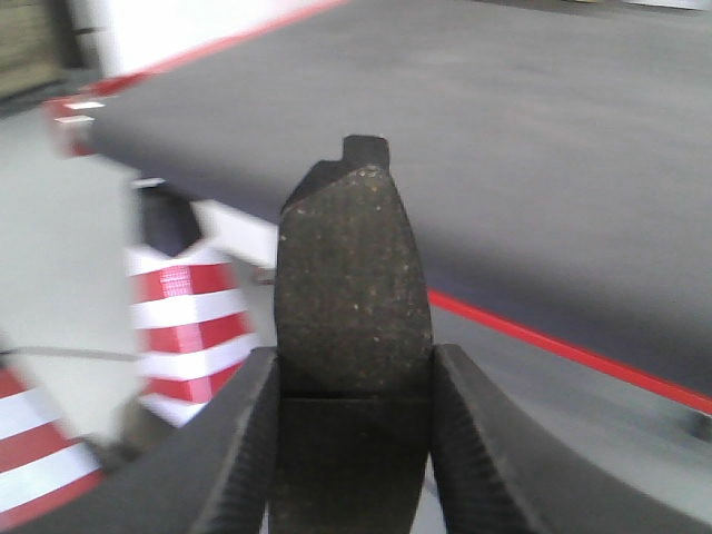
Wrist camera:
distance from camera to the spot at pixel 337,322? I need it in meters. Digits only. 0.113
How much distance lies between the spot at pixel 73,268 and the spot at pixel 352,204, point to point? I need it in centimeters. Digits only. 261.5
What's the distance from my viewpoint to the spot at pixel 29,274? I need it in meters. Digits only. 2.373
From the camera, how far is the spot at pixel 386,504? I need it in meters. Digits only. 0.120
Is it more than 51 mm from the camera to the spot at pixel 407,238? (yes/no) Yes
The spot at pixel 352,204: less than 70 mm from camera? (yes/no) No
